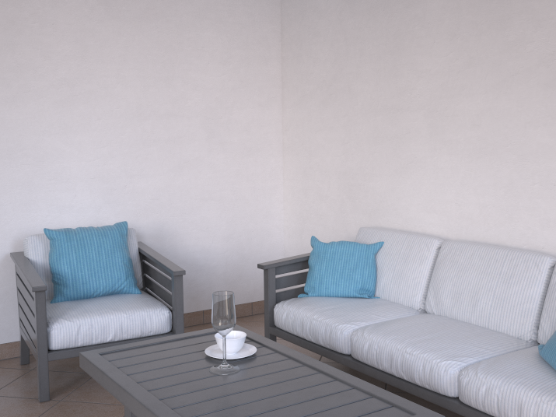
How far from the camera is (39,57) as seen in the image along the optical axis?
4116 millimetres

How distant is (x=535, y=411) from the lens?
2453 mm

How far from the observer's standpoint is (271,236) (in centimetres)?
514

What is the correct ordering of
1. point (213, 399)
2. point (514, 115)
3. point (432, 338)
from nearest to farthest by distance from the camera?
point (213, 399) → point (432, 338) → point (514, 115)

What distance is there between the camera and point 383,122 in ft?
13.8

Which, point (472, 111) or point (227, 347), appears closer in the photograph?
point (227, 347)

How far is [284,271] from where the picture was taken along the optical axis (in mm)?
3983

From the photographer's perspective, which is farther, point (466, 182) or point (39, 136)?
point (39, 136)

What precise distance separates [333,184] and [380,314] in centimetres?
133

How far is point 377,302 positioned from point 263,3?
2407mm

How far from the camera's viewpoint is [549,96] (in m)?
3.23

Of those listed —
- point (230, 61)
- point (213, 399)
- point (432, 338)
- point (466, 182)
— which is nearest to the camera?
point (213, 399)

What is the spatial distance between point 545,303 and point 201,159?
2542mm

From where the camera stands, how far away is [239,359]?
8.66 feet

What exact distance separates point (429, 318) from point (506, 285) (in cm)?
41

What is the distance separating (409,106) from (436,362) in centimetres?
168

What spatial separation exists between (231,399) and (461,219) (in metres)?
1.96

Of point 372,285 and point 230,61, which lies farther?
point 230,61

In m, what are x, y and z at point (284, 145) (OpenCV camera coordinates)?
(0.05, -0.46, 5.10)

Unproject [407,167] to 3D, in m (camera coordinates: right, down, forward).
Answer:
(0.76, -0.24, 4.05)

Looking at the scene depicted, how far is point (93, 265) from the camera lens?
3.90m

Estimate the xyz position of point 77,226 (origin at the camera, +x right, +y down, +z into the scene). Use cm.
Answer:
(-126, 11, 433)

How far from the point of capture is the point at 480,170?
11.8 ft
